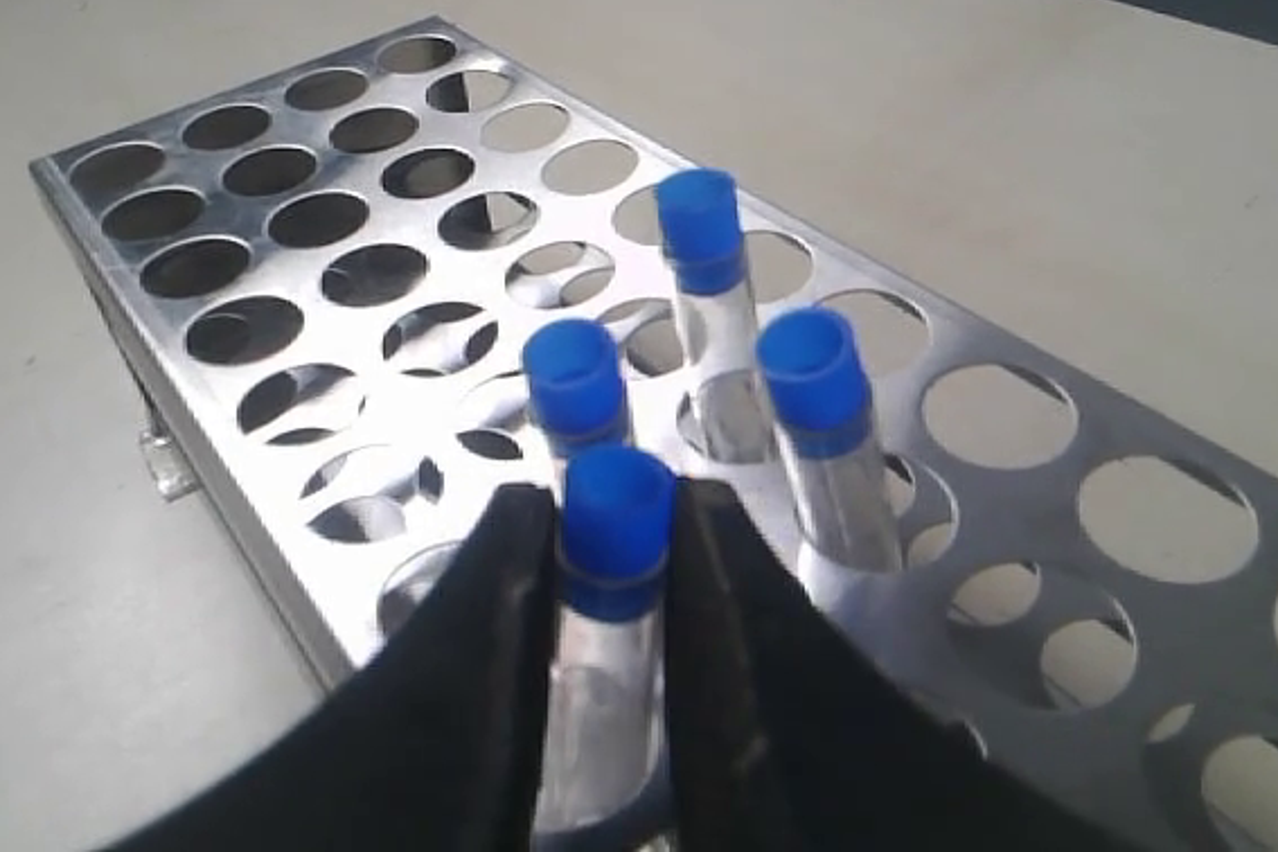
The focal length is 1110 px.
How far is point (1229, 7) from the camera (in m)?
0.733
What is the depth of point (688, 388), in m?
0.172
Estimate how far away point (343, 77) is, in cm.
28.6
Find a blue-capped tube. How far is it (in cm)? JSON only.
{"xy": [814, 377], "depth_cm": 12.2}
